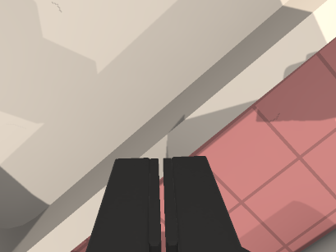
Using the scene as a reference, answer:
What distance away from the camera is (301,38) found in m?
0.09

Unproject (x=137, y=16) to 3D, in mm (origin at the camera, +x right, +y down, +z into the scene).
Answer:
(-8, -29, 104)

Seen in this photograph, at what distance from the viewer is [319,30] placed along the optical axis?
0.279 feet

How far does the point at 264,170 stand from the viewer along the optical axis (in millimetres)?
125

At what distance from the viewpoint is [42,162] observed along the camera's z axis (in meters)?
0.12

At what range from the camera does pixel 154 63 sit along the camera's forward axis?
10.9cm

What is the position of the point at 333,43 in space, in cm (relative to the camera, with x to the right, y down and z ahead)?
(4.7, -2.4, 11.1)

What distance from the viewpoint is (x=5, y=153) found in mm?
118

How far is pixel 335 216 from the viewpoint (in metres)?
0.13

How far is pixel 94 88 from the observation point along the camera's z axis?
0.364 ft
